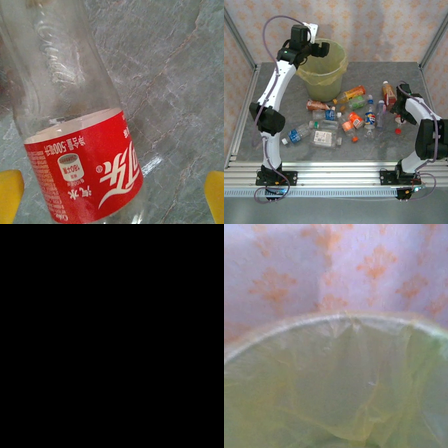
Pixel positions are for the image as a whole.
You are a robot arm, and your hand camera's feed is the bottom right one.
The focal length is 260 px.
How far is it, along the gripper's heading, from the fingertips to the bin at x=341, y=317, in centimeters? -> roughly 12.8 cm
